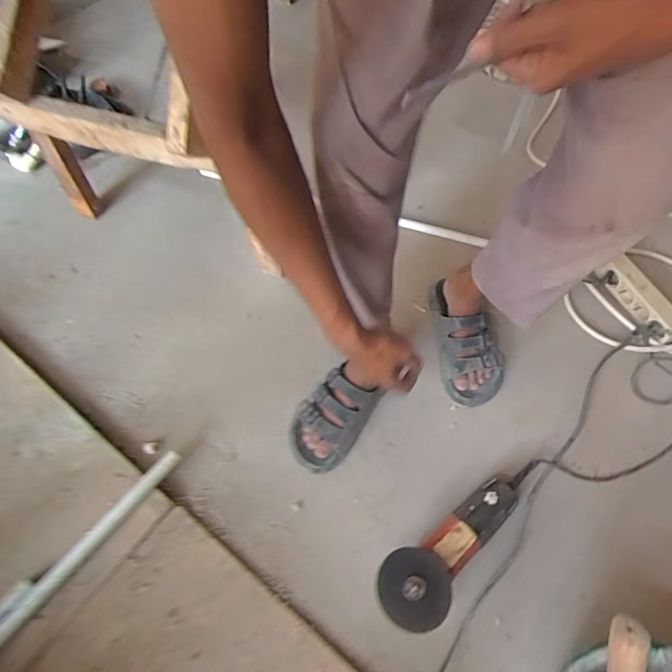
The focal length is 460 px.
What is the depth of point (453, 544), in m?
0.665
